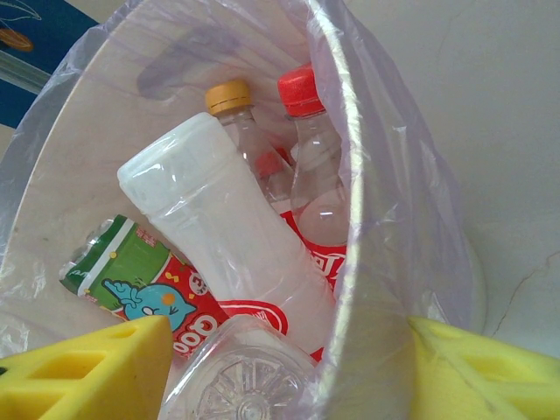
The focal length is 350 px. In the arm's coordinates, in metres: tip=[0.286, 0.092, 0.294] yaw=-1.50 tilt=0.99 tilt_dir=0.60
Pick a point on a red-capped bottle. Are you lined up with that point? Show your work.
Red-capped bottle: at (319, 194)
Where the gripper would land if lowered vertically: (473, 332)
Offset right in the image: about -0.025 m
Offset up in the image: about 0.067 m
Image right, in the arm's axes = (cos(yaw), sin(yaw)) = (cos(-1.50), sin(-1.50)) = (0.071, -0.997)
Image up, in the arm's axes = (-sin(yaw), cos(yaw)) = (0.997, 0.071)
Move = offset right * image right + offset up * image up = -0.025 * (0.071, -0.997) + 0.067 * (0.997, 0.071) = (0.065, 0.030) m
New position = tip + move = (0.286, 0.092) + (0.065, 0.030) = (0.351, 0.122) m
Length of the move = sqrt(0.065^2 + 0.030^2) = 0.072 m
Lined up (within 0.02 m)? 0.072 >= 0.02, so no
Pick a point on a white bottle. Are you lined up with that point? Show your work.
White bottle: at (189, 181)
Where the gripper would land if lowered vertically: (473, 332)
Offset right in the image: about -0.056 m
Offset up in the image: about 0.061 m
Image right, in the arm's axes = (cos(yaw), sin(yaw)) = (cos(-1.50), sin(-1.50)) = (0.071, -0.997)
Image up, in the arm's axes = (-sin(yaw), cos(yaw)) = (0.997, 0.071)
Move = offset right * image right + offset up * image up = -0.056 * (0.071, -0.997) + 0.061 * (0.997, 0.071) = (0.057, 0.060) m
New position = tip + move = (0.286, 0.092) + (0.057, 0.060) = (0.343, 0.152) m
Length of the move = sqrt(0.057^2 + 0.060^2) = 0.083 m
Lined up (within 0.02 m)? 0.083 >= 0.02, so no
